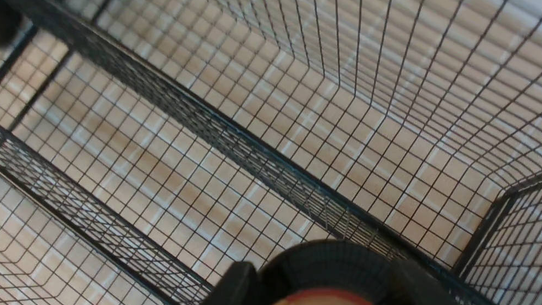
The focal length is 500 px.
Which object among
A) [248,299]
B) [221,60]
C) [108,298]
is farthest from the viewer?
[221,60]

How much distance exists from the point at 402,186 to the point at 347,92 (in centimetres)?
8.6

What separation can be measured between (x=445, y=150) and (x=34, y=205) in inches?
12.76

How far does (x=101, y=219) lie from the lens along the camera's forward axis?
39.4cm

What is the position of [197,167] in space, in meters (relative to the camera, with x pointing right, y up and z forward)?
(-0.058, -0.012, 0.396)

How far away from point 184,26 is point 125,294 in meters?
0.22

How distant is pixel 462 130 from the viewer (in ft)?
1.22

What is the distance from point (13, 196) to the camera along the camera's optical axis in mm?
412

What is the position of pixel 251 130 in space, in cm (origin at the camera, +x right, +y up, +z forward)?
(-1.5, 1.8, 39.7)

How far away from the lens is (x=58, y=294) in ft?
1.27

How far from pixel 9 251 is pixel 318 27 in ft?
0.99

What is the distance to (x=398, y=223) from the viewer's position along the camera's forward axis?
363 mm

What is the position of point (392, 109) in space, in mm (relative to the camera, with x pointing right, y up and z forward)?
(95, 34, 385)

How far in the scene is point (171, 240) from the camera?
385 mm

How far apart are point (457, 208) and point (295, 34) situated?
0.621 feet

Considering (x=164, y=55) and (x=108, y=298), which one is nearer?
(x=108, y=298)

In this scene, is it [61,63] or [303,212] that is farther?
[61,63]

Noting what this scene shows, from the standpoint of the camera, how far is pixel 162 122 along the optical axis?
0.41 meters

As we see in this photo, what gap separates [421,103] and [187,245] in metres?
0.21

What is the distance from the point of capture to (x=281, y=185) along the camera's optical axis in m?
0.37

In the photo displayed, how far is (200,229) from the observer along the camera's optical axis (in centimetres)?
38.3

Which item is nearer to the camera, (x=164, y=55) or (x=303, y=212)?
(x=303, y=212)

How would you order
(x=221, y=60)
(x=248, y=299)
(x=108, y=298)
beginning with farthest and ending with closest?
1. (x=221, y=60)
2. (x=108, y=298)
3. (x=248, y=299)
